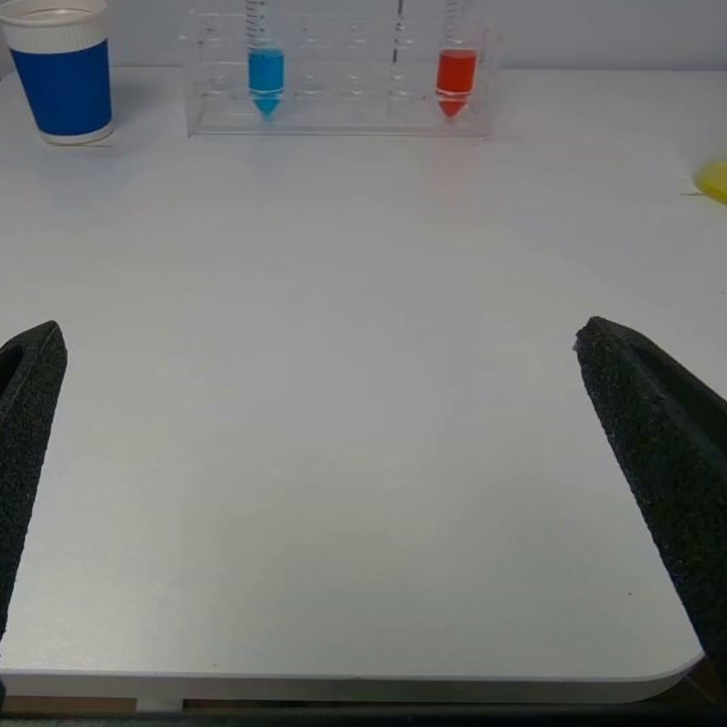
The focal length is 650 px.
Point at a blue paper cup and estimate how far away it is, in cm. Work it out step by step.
Location: (63, 84)
Opposite edges: (18, 73), (108, 69)
Span in the image = √((108 - 18)² + (73 - 69)²) = 90 px
Physical span ≈ 6.4 cm
Distance from the camera = focal length · physical span / span in the image = 650 · 6.4 / 90 = 46.2 cm
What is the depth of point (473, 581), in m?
0.23
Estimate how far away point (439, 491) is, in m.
0.26
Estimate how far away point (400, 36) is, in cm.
63.8
